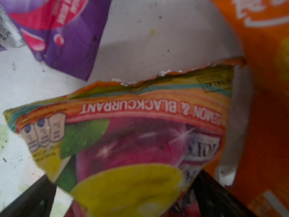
(1) Does the purple packet seen at x=69, y=29 appear on the left or right relative to the tool tip?
Solution: left
(2) Relative distance to fingertips: is the orange packet seen at x=287, y=73 or the lemon-and-blackcurrant packet seen at x=134, y=134 closer?
Solution: lemon-and-blackcurrant packet
(3) Depth to the purple packet seen at x=69, y=29, please. (Unit: cm)
Solution: 5.6
(4) Estimate the vertical offset, in the gripper frame, from the end-effector axis to the purple packet seen at x=69, y=29. (Unit: cm)
Solution: up by 8.5
